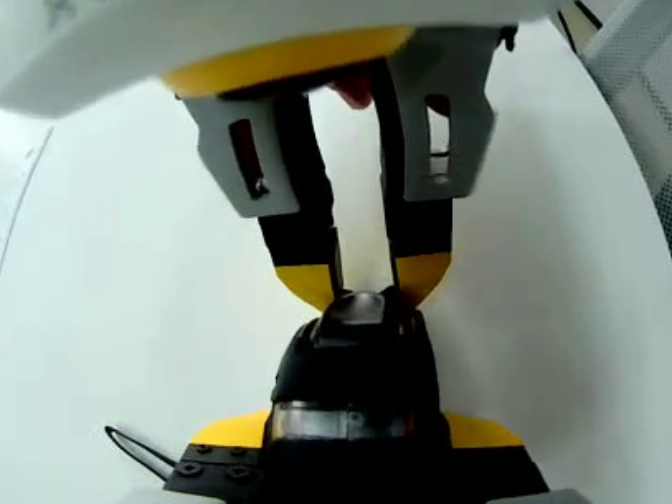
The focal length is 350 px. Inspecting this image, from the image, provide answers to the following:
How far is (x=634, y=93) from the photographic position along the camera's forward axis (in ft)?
0.571

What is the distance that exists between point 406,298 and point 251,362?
0.270 ft

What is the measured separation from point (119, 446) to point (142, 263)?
113 mm

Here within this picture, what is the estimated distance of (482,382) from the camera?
13.8 cm

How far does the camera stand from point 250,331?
16.7cm

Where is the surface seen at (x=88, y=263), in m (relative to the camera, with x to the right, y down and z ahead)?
(-0.181, 0.007, 0.206)

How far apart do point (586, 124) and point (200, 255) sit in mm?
261

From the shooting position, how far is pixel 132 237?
0.674ft

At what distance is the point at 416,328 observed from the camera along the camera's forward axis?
98mm

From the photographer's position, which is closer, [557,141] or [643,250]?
[643,250]

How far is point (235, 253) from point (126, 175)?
0.434 feet

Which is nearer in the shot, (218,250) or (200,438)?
(200,438)

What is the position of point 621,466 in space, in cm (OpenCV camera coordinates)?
(13.9, 10.8, 10.3)

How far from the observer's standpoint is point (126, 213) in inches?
8.46

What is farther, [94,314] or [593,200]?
[94,314]

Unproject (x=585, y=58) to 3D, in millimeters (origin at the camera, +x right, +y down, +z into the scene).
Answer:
(207, -169, 205)

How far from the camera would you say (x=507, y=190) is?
0.171 meters

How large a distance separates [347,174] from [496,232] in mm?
87

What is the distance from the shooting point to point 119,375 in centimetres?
17.0

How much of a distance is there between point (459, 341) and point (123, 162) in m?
0.272

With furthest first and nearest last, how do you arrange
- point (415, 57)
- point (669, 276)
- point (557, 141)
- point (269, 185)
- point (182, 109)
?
point (182, 109)
point (557, 141)
point (669, 276)
point (269, 185)
point (415, 57)

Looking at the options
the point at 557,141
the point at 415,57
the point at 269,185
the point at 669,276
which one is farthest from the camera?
the point at 557,141

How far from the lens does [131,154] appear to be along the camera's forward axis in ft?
0.788
